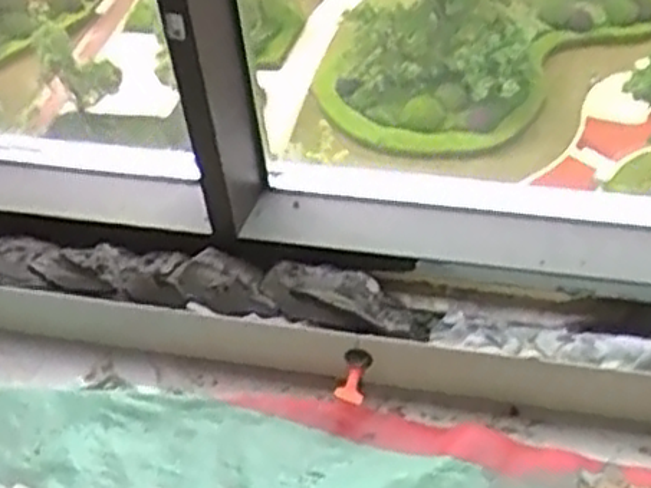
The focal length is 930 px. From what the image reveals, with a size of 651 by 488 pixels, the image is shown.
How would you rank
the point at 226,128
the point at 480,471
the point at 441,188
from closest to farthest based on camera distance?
the point at 480,471 < the point at 226,128 < the point at 441,188

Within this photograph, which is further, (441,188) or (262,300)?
(441,188)

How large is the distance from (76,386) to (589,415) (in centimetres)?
61.7

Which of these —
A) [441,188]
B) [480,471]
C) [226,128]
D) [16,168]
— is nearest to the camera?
[480,471]

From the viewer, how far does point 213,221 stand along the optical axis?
3.747 ft

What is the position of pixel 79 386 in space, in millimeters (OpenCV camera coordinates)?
(-306, 178, 1163)

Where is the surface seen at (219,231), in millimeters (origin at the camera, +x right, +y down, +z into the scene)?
(-131, -15, 1145)

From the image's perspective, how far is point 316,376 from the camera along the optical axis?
1.089m

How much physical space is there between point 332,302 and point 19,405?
38.9 centimetres

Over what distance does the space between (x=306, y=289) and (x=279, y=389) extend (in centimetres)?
12.4

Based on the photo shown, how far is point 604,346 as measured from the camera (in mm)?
1039

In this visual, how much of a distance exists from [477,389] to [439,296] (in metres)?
0.123

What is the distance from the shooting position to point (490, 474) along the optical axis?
3.238 ft

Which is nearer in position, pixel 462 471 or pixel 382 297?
pixel 462 471

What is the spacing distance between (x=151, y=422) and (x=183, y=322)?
125mm

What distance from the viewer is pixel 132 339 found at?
115.5cm

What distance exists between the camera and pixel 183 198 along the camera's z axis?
1181 millimetres

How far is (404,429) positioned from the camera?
105.8 centimetres

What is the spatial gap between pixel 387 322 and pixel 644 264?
306mm

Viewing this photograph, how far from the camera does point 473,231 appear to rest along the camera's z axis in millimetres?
1115

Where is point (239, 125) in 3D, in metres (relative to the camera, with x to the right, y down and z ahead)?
(-0.103, -0.141, 1.111)

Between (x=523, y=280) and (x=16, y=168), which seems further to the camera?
(x=16, y=168)

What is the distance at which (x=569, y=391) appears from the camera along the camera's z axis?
3.395ft
